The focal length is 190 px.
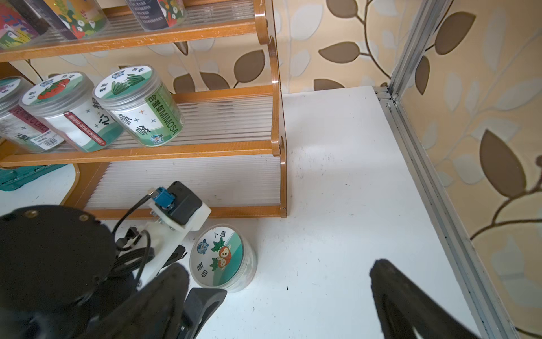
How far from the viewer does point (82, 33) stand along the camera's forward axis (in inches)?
8.68

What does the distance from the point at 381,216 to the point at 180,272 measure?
37.0cm

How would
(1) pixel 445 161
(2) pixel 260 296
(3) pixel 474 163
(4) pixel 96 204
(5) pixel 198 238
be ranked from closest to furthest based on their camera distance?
(5) pixel 198 238 → (2) pixel 260 296 → (3) pixel 474 163 → (1) pixel 445 161 → (4) pixel 96 204

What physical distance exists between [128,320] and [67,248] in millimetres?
103

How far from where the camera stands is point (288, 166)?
0.447 meters

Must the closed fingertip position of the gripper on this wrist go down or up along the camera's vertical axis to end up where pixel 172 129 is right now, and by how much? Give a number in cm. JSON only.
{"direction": "up", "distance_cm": 10.5}

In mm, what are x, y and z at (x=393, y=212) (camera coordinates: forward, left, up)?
(365, -228, -85)

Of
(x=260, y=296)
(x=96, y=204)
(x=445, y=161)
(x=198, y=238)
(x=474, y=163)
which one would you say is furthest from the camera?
(x=96, y=204)

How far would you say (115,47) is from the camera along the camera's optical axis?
0.682 ft

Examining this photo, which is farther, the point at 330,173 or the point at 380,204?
the point at 330,173

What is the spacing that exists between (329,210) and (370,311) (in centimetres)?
15.8

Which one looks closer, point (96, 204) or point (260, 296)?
point (260, 296)

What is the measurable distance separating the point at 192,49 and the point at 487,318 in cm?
77.9

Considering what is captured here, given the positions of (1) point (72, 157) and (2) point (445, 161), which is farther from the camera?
(2) point (445, 161)

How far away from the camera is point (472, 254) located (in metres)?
0.344

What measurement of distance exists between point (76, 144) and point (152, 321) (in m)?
0.355

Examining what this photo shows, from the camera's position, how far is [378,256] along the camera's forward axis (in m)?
0.328

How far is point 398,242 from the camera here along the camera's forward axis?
33.7 cm

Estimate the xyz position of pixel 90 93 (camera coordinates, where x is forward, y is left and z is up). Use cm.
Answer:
(28.2, 27.7, 10.1)

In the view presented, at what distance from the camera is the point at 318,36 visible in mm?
479

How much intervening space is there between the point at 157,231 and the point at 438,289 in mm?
408

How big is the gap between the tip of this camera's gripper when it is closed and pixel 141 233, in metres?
0.173

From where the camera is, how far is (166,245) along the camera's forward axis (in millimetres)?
193

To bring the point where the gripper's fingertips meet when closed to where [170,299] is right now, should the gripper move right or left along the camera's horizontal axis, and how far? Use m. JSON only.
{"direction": "left", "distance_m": 0.049}

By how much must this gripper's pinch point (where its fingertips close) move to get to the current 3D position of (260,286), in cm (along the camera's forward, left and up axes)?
(22.7, 2.6, -14.1)

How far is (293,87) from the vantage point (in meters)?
0.584

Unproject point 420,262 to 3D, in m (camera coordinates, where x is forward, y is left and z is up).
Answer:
(0.317, -0.243, -0.152)
